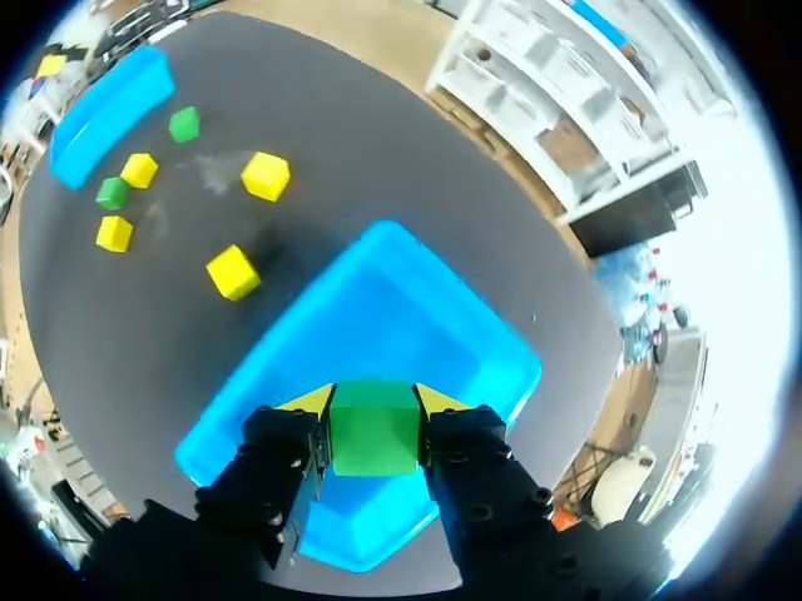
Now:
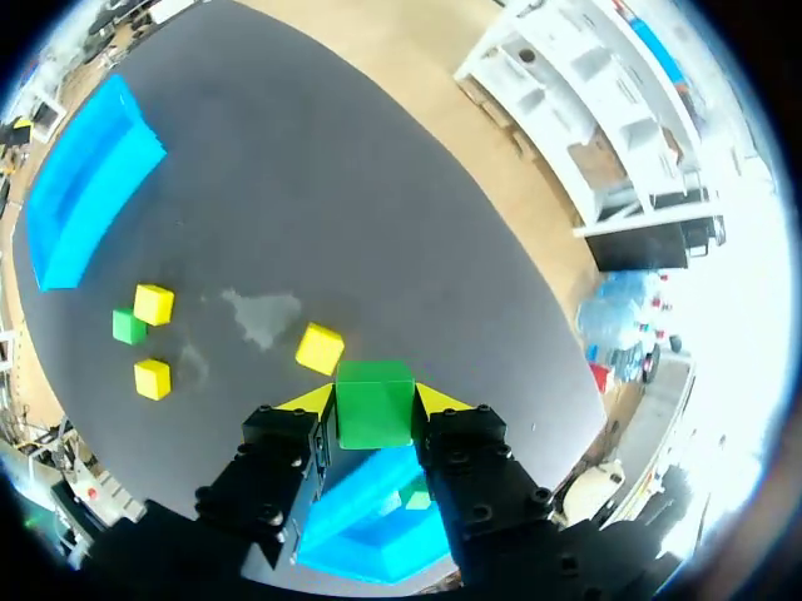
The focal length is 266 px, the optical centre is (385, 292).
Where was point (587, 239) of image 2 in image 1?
[571, 226]
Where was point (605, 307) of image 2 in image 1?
[601, 288]
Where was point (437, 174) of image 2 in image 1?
[374, 82]
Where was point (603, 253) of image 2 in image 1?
[590, 238]
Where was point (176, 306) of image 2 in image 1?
[157, 175]
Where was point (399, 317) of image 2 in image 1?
[339, 159]
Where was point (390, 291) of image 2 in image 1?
[332, 142]
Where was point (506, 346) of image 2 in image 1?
[459, 195]
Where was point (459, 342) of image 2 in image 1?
[402, 183]
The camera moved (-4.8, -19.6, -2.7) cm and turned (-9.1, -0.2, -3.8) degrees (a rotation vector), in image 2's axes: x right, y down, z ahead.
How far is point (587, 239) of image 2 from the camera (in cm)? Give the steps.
Match in image 1: (571, 226)
Lens distortion: too large to triangulate
Estimated depth ≈ 120.8 cm
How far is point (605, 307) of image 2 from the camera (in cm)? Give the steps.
Match in image 1: (601, 288)
Lens distortion: too large to triangulate
Estimated depth ≈ 107.8 cm
